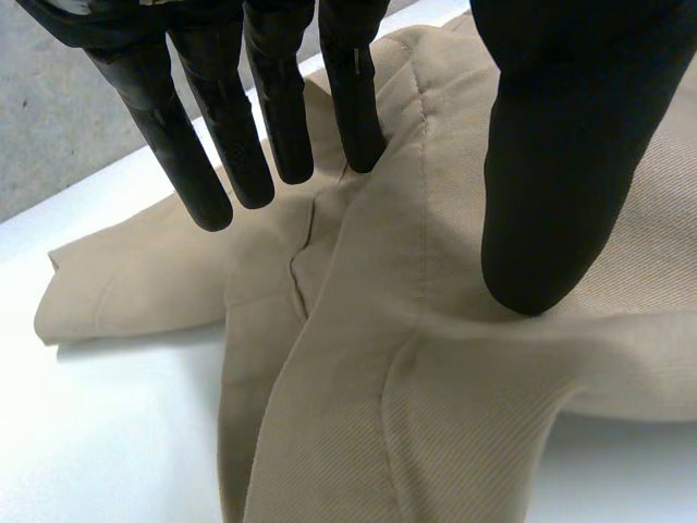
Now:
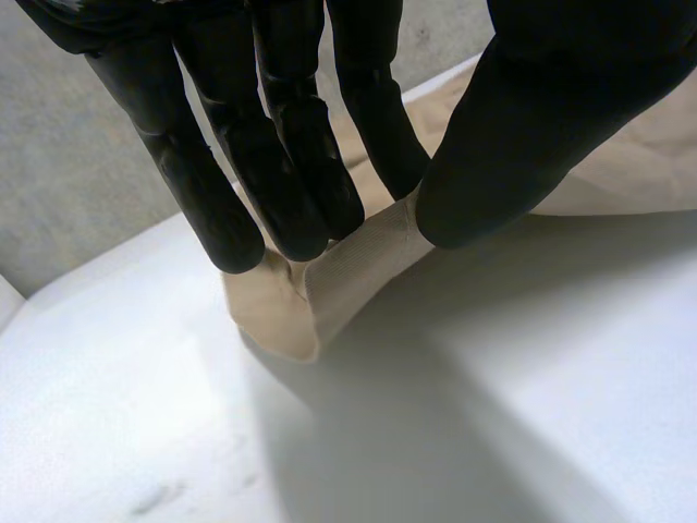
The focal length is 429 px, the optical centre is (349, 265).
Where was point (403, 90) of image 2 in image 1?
[299, 59]
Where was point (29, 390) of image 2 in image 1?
out of view
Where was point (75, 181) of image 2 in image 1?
out of view
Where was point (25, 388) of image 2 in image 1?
out of view
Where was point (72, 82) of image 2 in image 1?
out of view
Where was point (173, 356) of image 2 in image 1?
[23, 467]
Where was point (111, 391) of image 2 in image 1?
out of view
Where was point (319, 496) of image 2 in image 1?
out of view
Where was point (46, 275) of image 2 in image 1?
out of view
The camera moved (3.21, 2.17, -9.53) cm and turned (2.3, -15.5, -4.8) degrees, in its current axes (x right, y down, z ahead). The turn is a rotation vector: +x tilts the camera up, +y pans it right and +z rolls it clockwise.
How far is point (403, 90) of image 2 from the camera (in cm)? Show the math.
Same point in image 1: (299, 59)
Lens distortion: small
Without the rotation = (299, 59) rotated by (-2.3, 15.5, 4.8) degrees = (432, 79)
Shift in x = 432 - 403 = 29 px
Pixels from centre = 432 - 349 = 83 px
Depth = (focal length * move right - pixels from centre * move ahead) / shift = (429 * 3.21 - 83 * (-9.53)) / 29 = (1377.09 - (-790.99)) / 29 = 2168.08 / 29 = 74.8 cm
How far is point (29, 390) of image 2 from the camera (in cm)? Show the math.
Same point in image 1: out of view, so can't triangulate
Depth by eye ~ 36.5 cm
